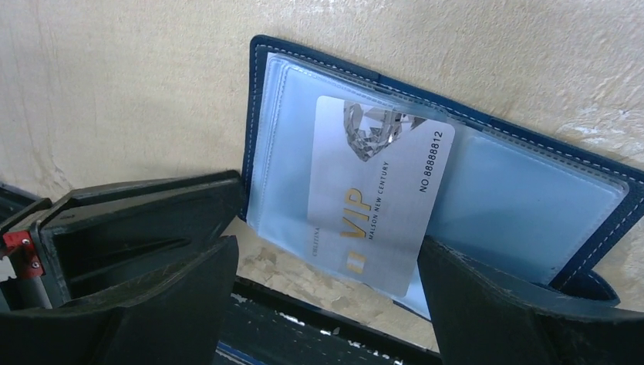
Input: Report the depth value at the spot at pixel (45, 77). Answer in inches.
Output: Approximately 9.2 inches.
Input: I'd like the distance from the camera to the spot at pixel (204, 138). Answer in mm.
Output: Approximately 190 millimetres.
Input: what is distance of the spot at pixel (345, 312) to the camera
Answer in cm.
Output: Approximately 19.7 centimetres.
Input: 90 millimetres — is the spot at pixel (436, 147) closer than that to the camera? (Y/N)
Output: N.
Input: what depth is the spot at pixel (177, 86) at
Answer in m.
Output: Approximately 0.184 metres.
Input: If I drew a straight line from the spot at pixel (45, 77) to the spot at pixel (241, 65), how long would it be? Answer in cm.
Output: Approximately 17.0 centimetres.
